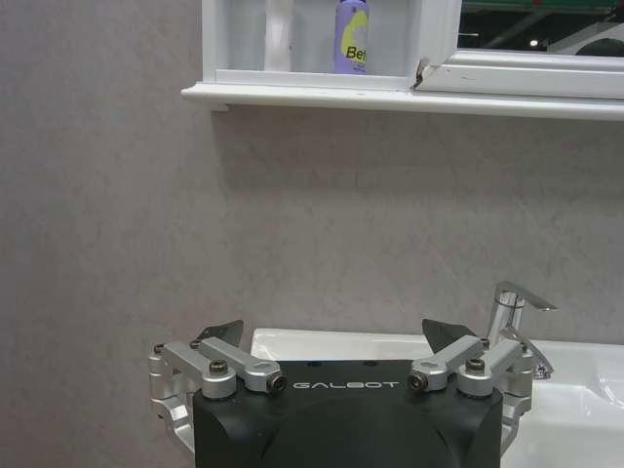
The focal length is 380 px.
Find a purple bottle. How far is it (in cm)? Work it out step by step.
Location: (352, 39)
Edge pixels: (335, 36), (367, 37)
Size in the image = sqrt((367 - 335)**2 + (37 - 36)**2) = 32 px
Real size ~ 4.2 cm
Distance = focal length * real size / size in the image = 380 * 4.2 / 32 = 49.9 cm
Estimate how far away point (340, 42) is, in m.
0.495
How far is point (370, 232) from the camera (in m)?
0.631
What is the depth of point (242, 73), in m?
0.495
